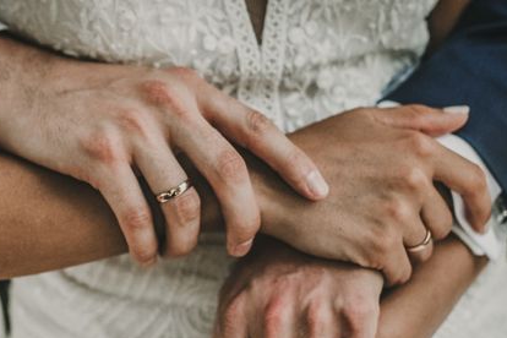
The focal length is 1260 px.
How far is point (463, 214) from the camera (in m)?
0.63
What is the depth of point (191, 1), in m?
0.61
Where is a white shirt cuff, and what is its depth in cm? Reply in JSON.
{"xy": [461, 223], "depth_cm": 63.0}
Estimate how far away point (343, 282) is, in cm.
59.1
